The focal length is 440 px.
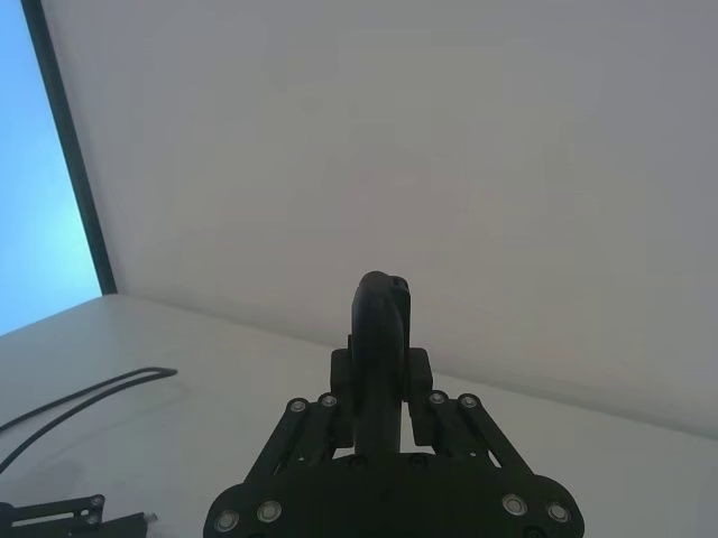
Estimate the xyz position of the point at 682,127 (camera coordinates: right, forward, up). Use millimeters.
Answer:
(239, 325, 106)

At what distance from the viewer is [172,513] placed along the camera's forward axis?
307mm

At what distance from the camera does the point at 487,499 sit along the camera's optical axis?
0.326 ft

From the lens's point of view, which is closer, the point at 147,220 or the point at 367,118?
the point at 367,118

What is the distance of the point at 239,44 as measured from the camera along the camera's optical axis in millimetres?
480

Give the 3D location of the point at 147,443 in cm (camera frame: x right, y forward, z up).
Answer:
(-18.5, 37.9, -15.1)

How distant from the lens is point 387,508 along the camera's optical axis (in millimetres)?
98

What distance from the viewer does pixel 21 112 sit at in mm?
644

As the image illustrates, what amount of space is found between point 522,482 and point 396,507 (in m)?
0.03

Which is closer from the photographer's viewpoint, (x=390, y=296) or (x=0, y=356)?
(x=390, y=296)

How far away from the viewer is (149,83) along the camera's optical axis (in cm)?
56.0

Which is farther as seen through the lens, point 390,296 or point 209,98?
point 209,98

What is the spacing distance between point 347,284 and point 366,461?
41.1 cm

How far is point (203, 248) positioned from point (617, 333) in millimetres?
512

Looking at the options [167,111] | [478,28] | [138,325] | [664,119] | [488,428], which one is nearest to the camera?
[488,428]

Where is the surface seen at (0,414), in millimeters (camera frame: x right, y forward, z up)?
(-353, 428, -142)

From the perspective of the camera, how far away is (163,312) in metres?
0.66

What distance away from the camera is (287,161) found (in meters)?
0.50

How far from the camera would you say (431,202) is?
43.9 centimetres

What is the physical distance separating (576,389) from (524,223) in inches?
6.90

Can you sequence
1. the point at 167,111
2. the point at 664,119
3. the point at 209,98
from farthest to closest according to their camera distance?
the point at 167,111 > the point at 209,98 > the point at 664,119

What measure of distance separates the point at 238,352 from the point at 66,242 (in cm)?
40.9

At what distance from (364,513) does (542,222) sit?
0.35 meters
